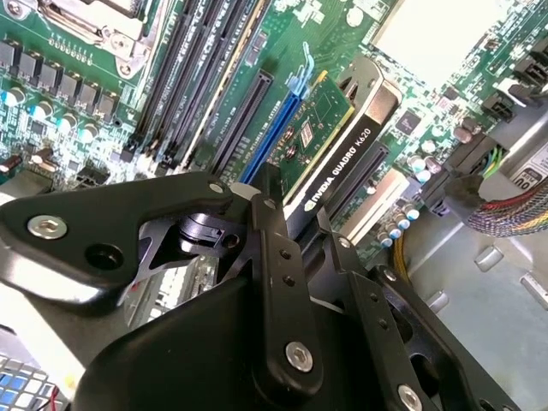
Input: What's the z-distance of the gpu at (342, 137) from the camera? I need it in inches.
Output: 4.8 in
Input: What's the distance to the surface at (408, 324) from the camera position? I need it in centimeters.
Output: 10.6 cm
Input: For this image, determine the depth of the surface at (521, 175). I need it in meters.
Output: 0.183 m
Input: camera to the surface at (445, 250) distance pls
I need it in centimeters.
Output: 20.8 cm
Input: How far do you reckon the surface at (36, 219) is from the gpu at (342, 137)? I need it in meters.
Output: 0.094 m
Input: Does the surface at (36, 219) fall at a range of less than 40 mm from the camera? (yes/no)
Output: No
